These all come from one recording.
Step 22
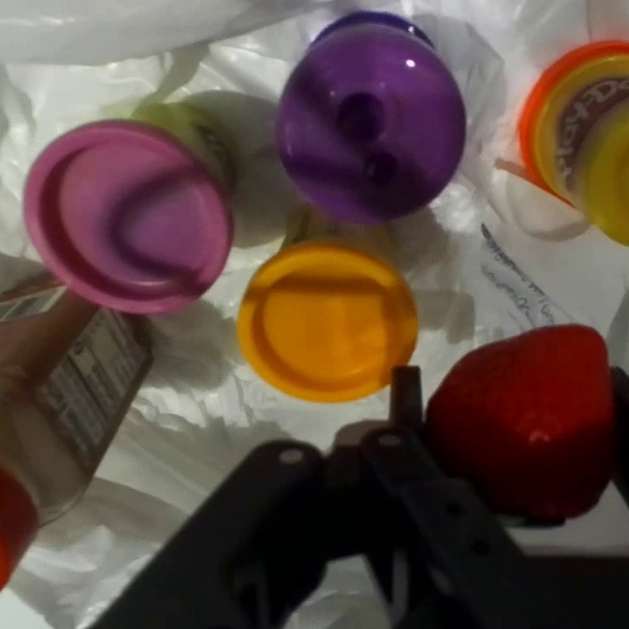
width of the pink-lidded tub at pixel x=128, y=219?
5.1 cm.
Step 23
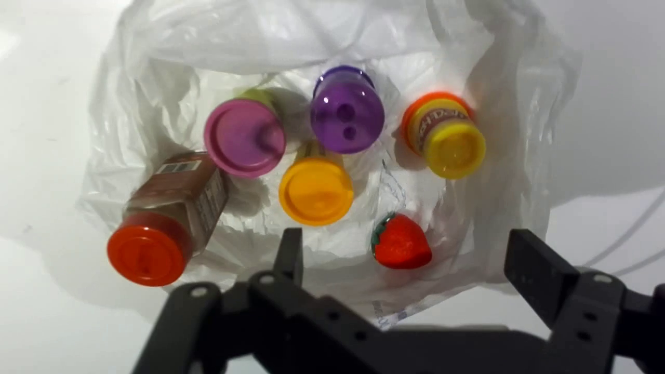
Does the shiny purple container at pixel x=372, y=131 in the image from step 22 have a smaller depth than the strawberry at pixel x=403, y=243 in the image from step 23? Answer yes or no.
Yes.
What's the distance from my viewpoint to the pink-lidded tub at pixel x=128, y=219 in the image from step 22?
16.5 cm.
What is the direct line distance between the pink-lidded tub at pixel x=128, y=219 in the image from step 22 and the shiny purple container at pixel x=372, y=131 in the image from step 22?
6.8 cm.
